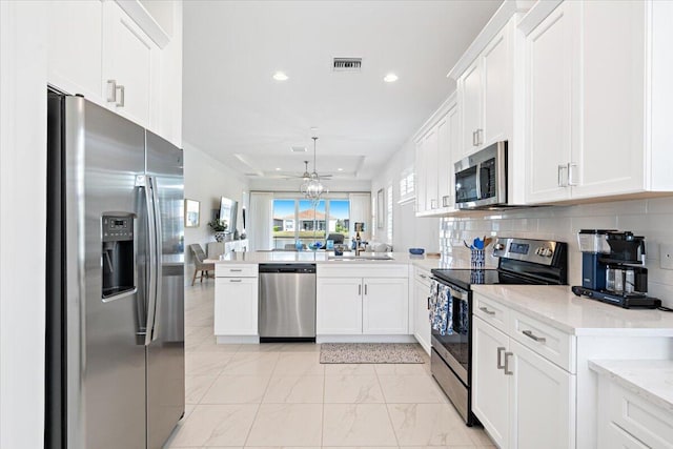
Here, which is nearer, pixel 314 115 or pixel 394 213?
pixel 314 115

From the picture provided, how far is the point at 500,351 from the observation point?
1.90 meters

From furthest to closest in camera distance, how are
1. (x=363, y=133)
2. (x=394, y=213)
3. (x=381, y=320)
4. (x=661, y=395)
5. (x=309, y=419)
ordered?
1. (x=394, y=213)
2. (x=363, y=133)
3. (x=381, y=320)
4. (x=309, y=419)
5. (x=661, y=395)

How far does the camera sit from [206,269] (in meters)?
7.76

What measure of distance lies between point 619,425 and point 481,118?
195 centimetres

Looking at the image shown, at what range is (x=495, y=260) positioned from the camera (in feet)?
10.4

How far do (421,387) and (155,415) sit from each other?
191cm

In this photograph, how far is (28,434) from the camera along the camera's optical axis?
1.09m

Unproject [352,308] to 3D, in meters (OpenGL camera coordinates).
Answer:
(0.17, -0.88, -3.96)

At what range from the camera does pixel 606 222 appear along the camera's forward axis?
6.42 ft

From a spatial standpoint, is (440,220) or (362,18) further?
(440,220)

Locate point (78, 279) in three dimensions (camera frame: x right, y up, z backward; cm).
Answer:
(-88, -19, -129)

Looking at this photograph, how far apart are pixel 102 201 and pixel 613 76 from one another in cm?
201

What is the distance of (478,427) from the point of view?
7.69ft

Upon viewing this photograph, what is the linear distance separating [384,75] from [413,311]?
8.04 ft

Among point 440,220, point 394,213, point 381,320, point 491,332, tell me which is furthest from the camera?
point 394,213

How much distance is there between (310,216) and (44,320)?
38.8 ft

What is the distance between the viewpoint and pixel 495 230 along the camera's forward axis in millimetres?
3227

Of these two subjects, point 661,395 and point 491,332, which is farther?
point 491,332

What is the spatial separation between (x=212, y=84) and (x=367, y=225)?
30.0 feet

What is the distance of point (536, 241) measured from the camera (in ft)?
8.16

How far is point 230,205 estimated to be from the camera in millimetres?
9758

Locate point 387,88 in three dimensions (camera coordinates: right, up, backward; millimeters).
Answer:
(575, 1530, -4262)
